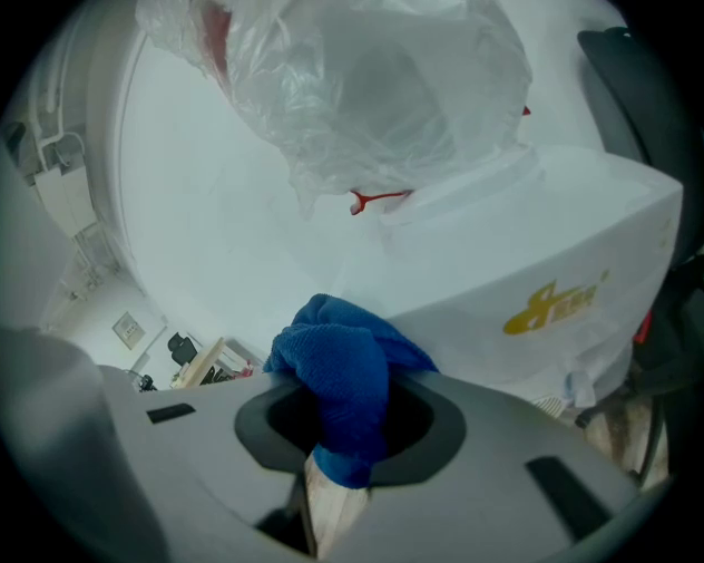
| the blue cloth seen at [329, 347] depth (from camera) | 7.6 cm |
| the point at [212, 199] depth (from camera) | 38.2 cm |
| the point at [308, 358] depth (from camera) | 7.6 cm |
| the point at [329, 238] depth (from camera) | 37.7 cm |
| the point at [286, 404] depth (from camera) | 6.1 cm |
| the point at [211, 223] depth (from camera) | 44.2 cm |
